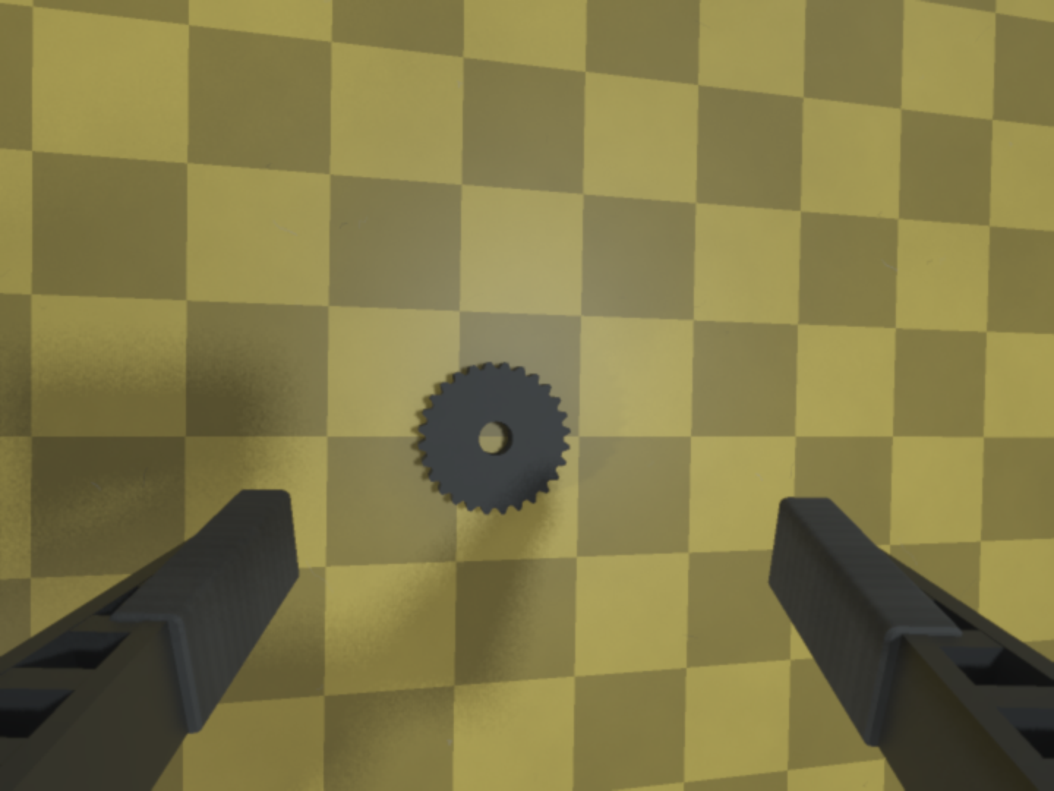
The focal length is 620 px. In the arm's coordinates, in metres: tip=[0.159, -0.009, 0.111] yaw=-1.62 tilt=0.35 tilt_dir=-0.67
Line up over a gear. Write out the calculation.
Gear: at (520, 451)
Where the gripper would land: (471, 465)
Error right in the image ≈ 0.018 m
Error up in the image ≈ 0.005 m
Image right, in the arm's axes = (cos(yaw), sin(yaw)) = (cos(-1.62), sin(-1.62)) = (-0.049, -0.999)
Image up, in the arm's axes = (-sin(yaw), cos(yaw)) = (0.999, -0.049)
Move = error right × image right + error up × image up = 0.018 × (-0.049, -0.999) + 0.005 × (0.999, -0.049) = (0.004, -0.018) m
Target = tip + move = (0.159, -0.009) + (0.004, -0.018) = (0.163, -0.027) m
Length of the move = √(0.004² + (-0.018)²) = 0.018 m
Lined up to begin with (within 0.02 m)? 0.018 < 0.02, so yes
